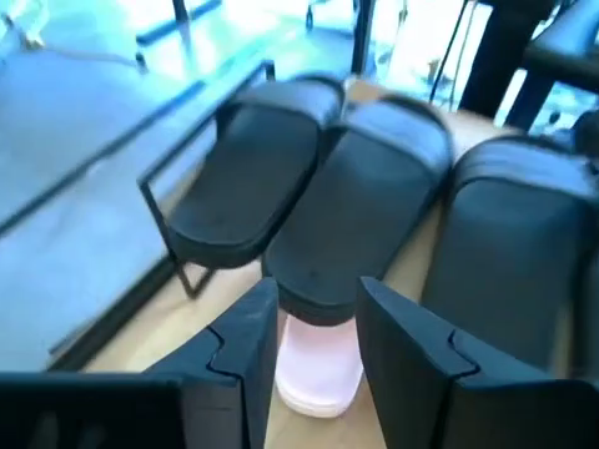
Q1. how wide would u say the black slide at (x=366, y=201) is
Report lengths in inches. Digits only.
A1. 3.2

